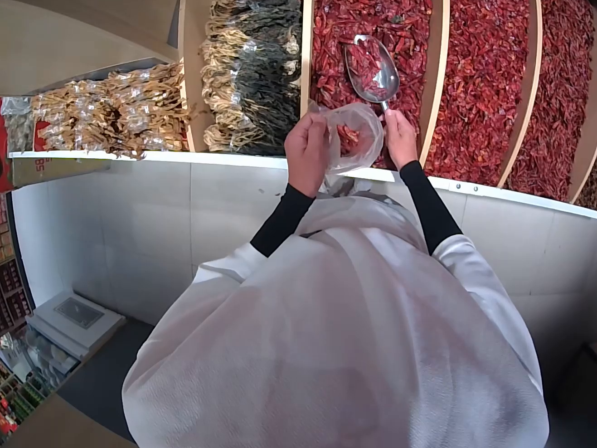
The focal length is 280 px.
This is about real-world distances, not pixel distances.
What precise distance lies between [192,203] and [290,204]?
1.38 m

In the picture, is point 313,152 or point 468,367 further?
point 313,152

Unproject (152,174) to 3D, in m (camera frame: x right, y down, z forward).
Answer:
(-0.930, -0.307, 1.584)

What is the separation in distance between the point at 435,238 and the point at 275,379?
0.37m

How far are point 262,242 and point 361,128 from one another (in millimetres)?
291

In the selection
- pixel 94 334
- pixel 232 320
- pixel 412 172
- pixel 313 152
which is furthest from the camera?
pixel 94 334

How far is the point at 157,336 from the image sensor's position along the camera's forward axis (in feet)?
0.85

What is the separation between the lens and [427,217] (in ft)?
1.51

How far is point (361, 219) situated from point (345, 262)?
0.668 feet

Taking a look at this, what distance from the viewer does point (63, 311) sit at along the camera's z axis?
6.314 feet

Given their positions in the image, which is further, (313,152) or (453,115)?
(453,115)

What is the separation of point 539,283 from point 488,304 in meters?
2.17

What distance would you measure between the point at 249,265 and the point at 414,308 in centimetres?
24.0

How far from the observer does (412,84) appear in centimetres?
51.9

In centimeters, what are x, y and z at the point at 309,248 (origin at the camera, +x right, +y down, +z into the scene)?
(1.5, 3.4, 38.1)

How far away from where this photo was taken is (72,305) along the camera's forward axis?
2037mm

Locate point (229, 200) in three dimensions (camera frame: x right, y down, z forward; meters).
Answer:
(-0.423, -0.140, 1.664)

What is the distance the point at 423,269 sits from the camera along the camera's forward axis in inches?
14.87

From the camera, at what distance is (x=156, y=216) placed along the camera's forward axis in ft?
5.58

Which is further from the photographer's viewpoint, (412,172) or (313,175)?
(412,172)

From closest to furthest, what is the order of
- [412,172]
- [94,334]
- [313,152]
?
[313,152] → [412,172] → [94,334]

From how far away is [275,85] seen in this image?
0.56 meters

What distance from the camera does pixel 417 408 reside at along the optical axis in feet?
0.52
